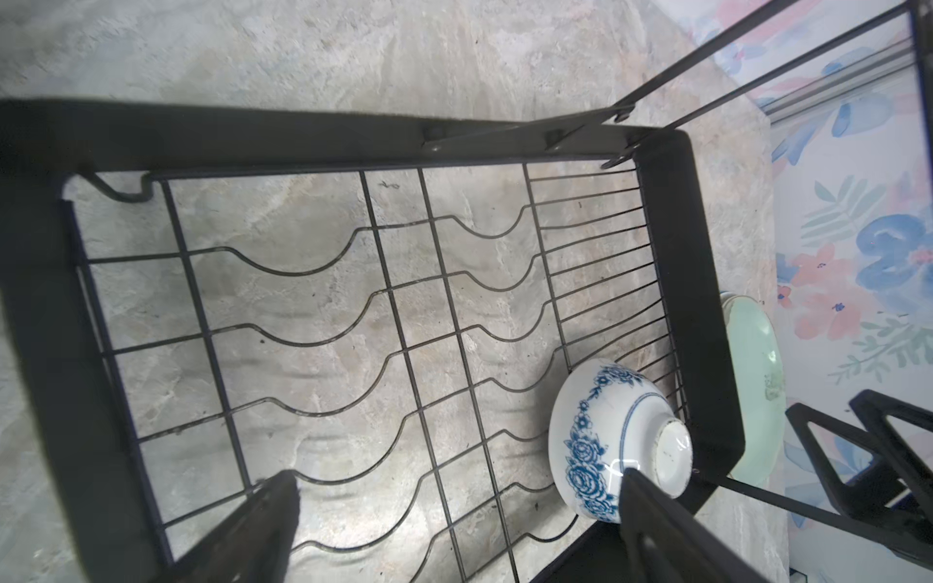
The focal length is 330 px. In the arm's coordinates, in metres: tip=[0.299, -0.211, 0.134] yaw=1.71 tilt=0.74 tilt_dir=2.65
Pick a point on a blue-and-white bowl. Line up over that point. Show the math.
Blue-and-white bowl: at (605, 434)
Spot straight below the gripper: (359, 409)
Error right in the image ≈ 0.153 m
Error up in the image ≈ -0.020 m
Image right, in the arm's axes = (cos(yaw), sin(yaw)) = (cos(1.71), sin(1.71)) = (-0.139, 0.990)
Image up, in the arm's axes = (-sin(yaw), cos(yaw)) = (-0.990, -0.139)
Move = error right × image right + error up × image up = 0.153 × (-0.139, 0.990) + (-0.020) × (-0.990, -0.139) = (-0.001, 0.154) m
Goal = tip + move = (0.299, -0.211) + (-0.001, 0.154) = (0.298, -0.057) m
Length of the move = √((-0.001)² + 0.154²) = 0.154 m
Already lined up (within 0.02 m)? 0.154 ≥ 0.02, so no
